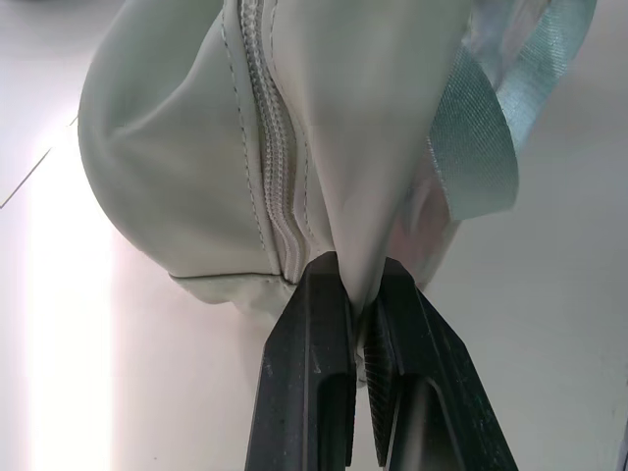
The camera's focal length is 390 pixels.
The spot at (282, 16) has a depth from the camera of 7 centimeters.
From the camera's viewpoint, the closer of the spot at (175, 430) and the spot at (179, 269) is the spot at (179, 269).
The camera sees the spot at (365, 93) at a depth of 6 centimeters.
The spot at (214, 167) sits 10 centimeters from the camera.
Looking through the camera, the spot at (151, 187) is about 11 centimeters away.
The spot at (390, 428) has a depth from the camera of 7 centimeters.
